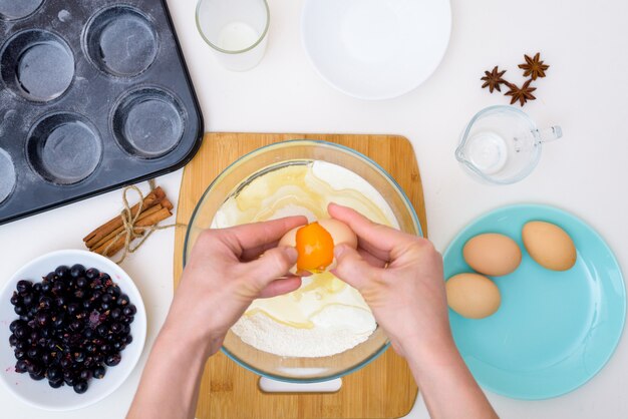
Query: Tell me how far into the scene the cinnamon stick bundle near (118,228) sits, measured from the camera.
Result: About 27.7 inches.
Query: Give me the depth of the teal ceramic plate near (543,311).
Result: About 28.3 inches.
Query: Is the gap between the camera and the glass mixing bowl near (248,175) smaller than 20 inches? True or false?
Result: False.
